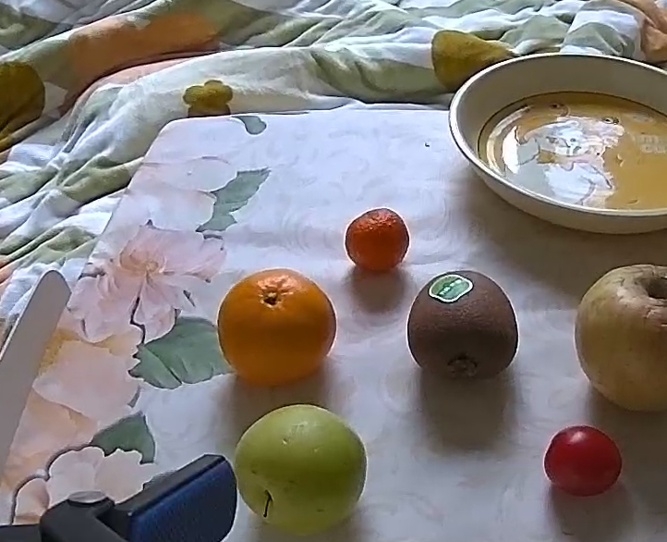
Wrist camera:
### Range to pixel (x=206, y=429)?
Pixel (x=206, y=429) sits about 32.7 centimetres away.

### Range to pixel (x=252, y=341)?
Pixel (x=252, y=341) sits about 31.6 centimetres away.

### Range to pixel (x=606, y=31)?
Pixel (x=606, y=31) sits about 85.1 centimetres away.

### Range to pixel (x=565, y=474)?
Pixel (x=565, y=474) sits about 26.5 centimetres away.

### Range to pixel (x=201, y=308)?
Pixel (x=201, y=308) sits about 38.7 centimetres away.

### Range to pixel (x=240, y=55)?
Pixel (x=240, y=55) sits about 89.5 centimetres away.

